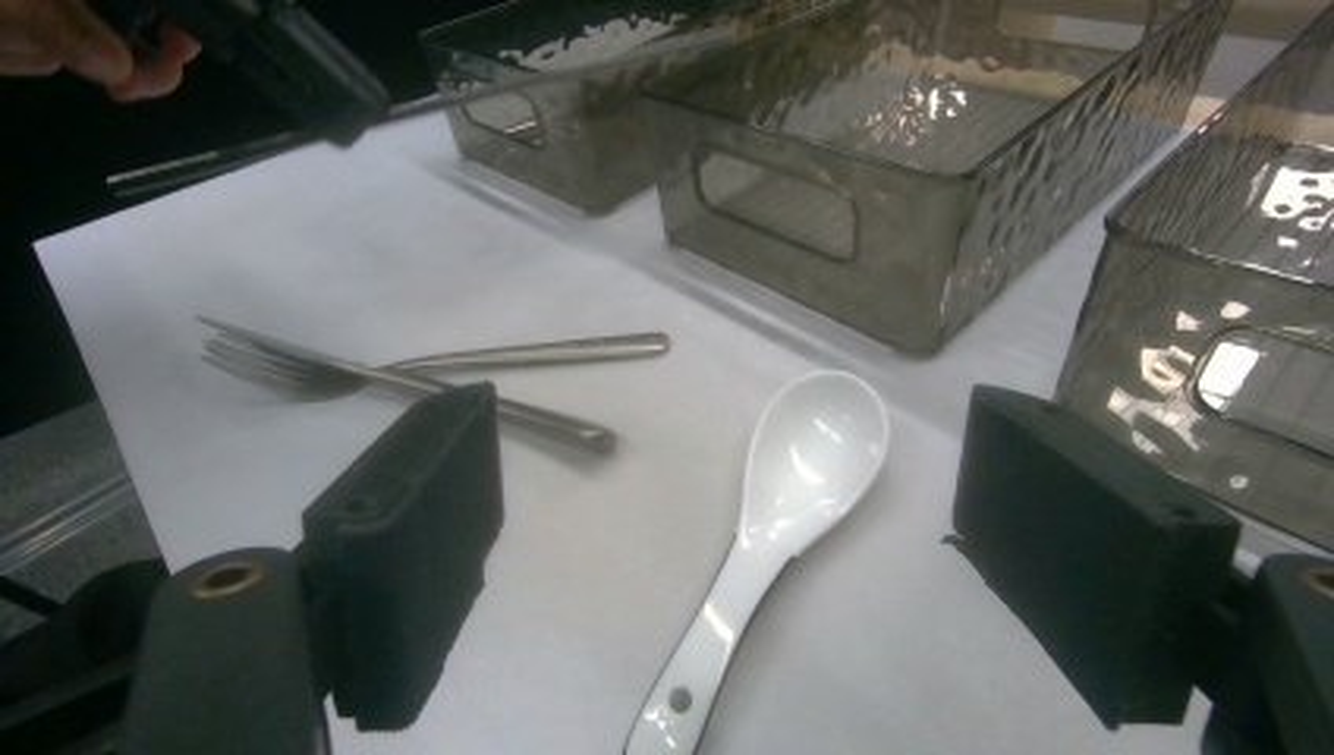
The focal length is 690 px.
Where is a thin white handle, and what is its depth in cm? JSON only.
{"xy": [674, 715], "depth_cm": 16.8}
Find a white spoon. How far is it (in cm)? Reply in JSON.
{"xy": [822, 432], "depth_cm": 24.0}
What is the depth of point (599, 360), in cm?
28.8
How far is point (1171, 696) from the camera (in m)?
0.070
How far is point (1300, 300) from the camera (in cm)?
15.8
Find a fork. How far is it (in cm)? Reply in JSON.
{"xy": [284, 369], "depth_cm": 30.4}
